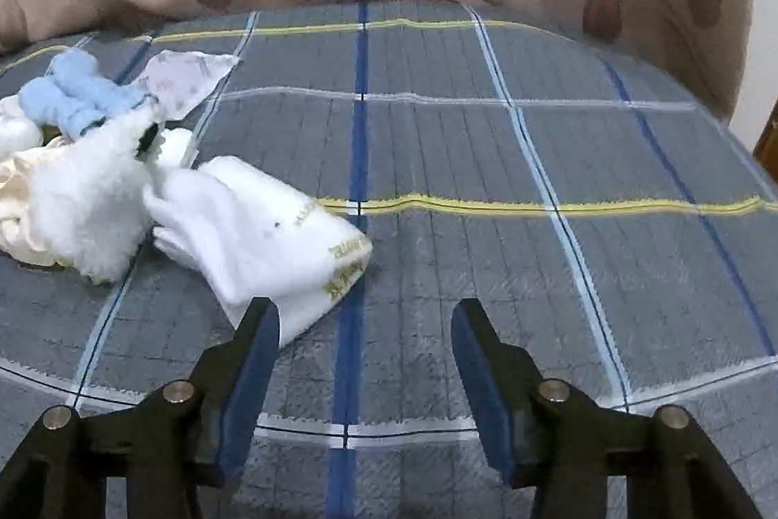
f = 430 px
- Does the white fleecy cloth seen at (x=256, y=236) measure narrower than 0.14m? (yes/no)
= yes
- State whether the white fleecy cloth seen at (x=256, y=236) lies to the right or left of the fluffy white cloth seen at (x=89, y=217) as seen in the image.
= right
